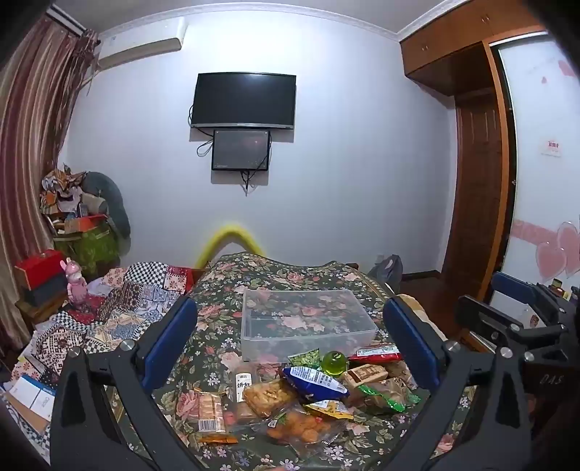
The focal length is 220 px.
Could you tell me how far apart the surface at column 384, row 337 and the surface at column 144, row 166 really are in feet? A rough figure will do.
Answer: 6 feet
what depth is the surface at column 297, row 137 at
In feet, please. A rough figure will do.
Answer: 5 feet
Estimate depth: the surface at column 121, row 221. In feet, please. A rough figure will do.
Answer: 4 feet
